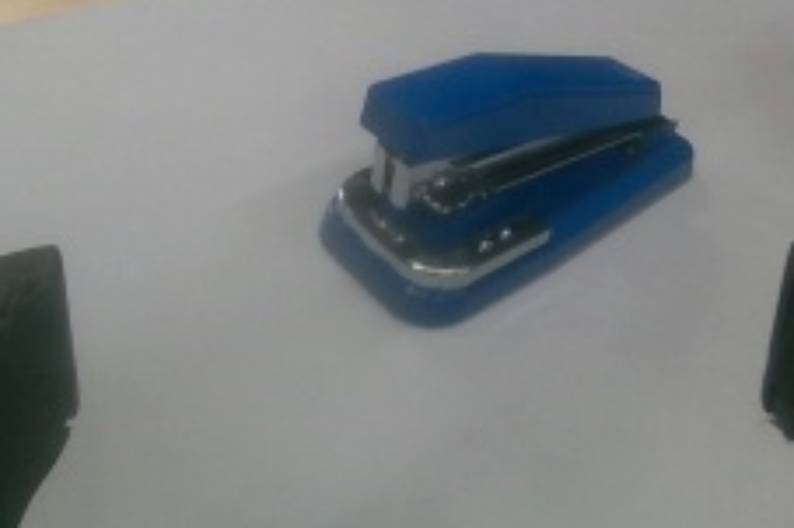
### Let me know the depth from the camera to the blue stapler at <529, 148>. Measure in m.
0.230 metres

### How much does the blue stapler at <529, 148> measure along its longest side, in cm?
11.5 centimetres

